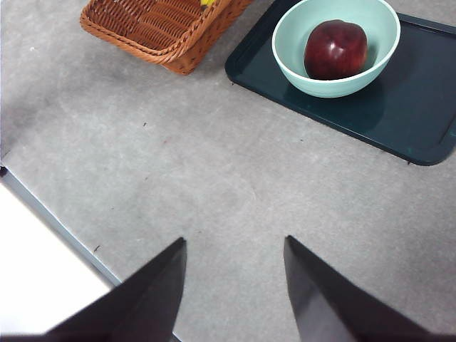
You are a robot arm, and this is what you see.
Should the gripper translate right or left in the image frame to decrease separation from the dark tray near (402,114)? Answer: right
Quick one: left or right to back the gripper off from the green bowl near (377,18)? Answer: left
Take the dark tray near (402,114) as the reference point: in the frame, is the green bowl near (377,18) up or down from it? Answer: up
